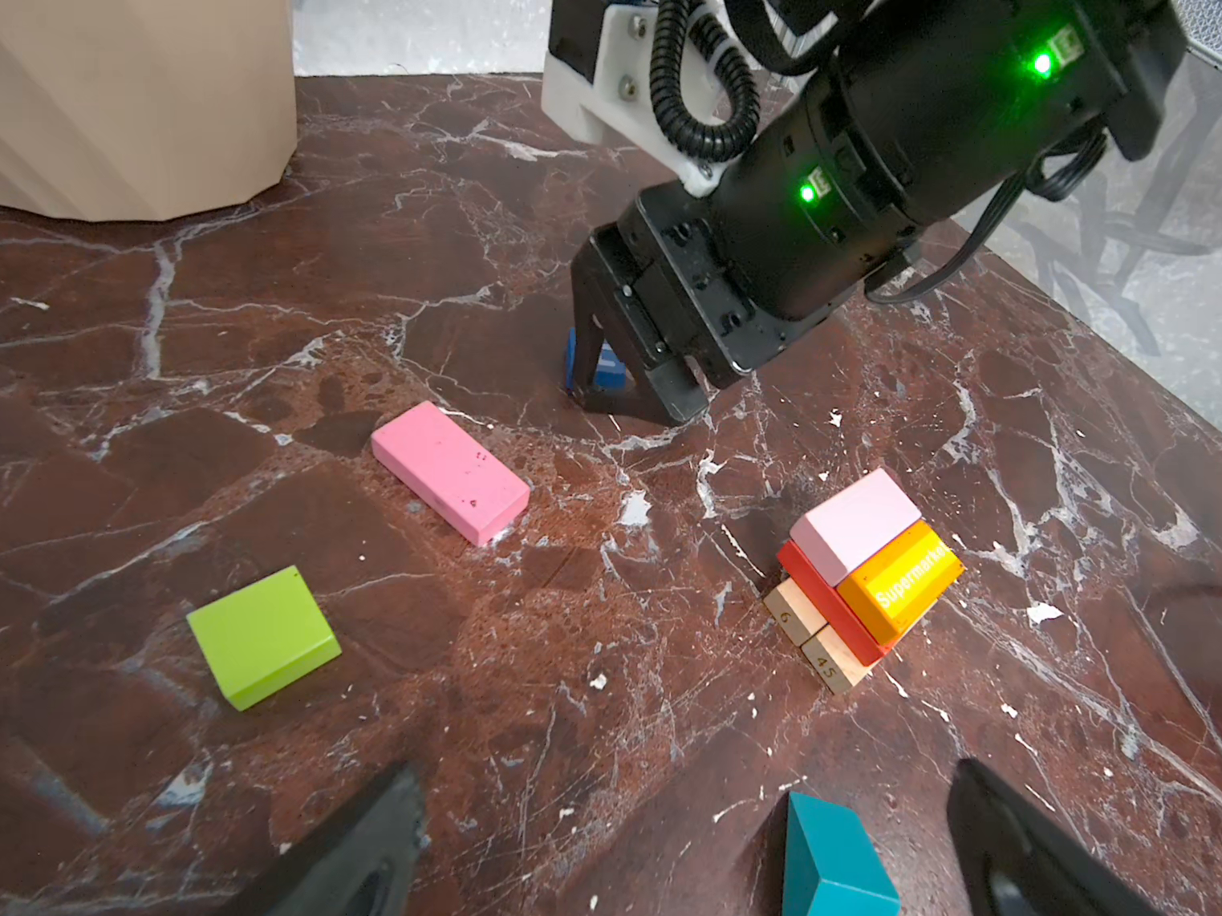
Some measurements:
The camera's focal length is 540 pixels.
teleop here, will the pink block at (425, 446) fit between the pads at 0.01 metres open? no
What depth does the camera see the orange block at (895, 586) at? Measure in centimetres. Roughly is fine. 23 centimetres or so.
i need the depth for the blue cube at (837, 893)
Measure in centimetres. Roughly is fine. 17 centimetres, roughly.
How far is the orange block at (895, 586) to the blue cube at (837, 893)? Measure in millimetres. Just about 106 millimetres.
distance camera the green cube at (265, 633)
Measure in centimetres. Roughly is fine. Approximately 17 centimetres.
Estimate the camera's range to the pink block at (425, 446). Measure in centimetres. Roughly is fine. It's about 23 centimetres away.
